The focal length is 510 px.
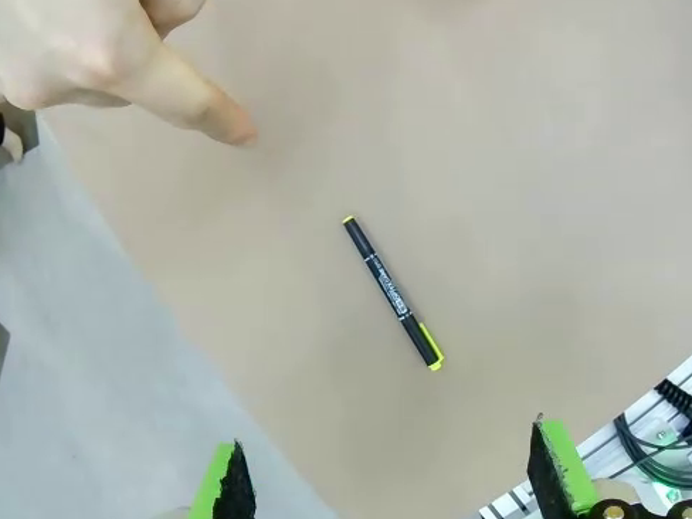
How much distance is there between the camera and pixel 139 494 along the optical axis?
1505mm

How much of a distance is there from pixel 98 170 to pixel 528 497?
22.62 inches

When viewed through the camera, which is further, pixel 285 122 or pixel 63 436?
pixel 63 436

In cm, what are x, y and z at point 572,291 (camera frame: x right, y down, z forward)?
(17.1, 2.3, 36.3)

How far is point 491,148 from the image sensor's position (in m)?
0.367

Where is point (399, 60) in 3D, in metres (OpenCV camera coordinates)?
(0.040, -0.154, 0.375)

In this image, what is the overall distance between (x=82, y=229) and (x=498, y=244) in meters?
1.435

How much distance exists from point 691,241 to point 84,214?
156.1cm

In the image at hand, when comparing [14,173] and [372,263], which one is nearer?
[372,263]

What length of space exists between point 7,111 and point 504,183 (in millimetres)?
1806

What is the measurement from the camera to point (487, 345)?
38.0cm

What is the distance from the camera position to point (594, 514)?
86 millimetres

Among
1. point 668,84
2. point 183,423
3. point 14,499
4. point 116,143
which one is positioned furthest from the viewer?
point 14,499

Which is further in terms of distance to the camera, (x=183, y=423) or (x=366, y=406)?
(x=183, y=423)

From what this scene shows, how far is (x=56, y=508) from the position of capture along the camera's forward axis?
5.261ft

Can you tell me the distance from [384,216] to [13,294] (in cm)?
167.4

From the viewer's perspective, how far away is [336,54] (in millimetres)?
384

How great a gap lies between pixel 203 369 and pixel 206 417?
0.494 ft

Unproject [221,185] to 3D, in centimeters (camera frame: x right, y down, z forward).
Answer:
(-10.2, -6.2, 41.3)

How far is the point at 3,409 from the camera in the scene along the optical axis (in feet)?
5.276

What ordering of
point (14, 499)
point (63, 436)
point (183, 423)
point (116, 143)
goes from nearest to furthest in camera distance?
1. point (116, 143)
2. point (183, 423)
3. point (63, 436)
4. point (14, 499)

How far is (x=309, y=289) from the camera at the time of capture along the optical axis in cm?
40.5

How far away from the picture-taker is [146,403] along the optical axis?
146.0 cm
